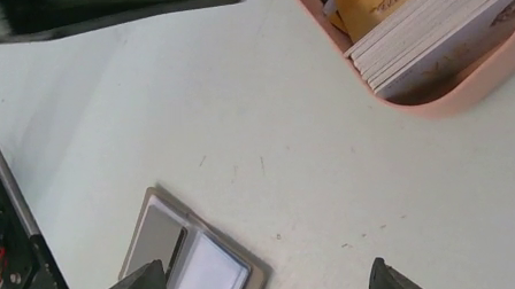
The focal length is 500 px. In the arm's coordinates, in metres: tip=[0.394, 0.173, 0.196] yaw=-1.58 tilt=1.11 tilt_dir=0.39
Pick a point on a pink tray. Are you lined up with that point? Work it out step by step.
Pink tray: at (481, 72)
Spot straight below the gripper: (455, 265)
Offset right in the picture ≈ 0.029 m
Offset up in the picture ≈ 0.098 m
Picture right, in the arm's axes = (cos(yaw), sin(yaw)) = (cos(-1.58), sin(-1.58)) = (-0.009, -1.000)
Picture up, in the arm's axes = (-sin(yaw), cos(yaw)) = (1.000, -0.009)
Move = offset right · picture right + offset up · picture up = 0.029 · (-0.009, -1.000) + 0.098 · (1.000, -0.009) = (0.098, -0.030) m
Goal = tip + move = (0.394, 0.173) + (0.098, -0.030) = (0.492, 0.143) m
Distance to move = √(0.098² + (-0.030)²) = 0.102 m
Lined up (within 0.02 m)? 0.102 ≥ 0.02, so no
